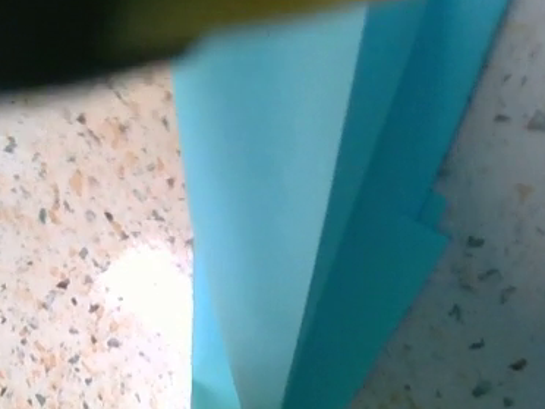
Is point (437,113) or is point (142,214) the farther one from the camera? Point (142,214)
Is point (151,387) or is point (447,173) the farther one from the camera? Point (151,387)
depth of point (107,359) About 11.8 cm
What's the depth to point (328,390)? About 10.0 cm
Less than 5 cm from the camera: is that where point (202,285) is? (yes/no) No
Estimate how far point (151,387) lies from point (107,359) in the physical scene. About 1.2 cm
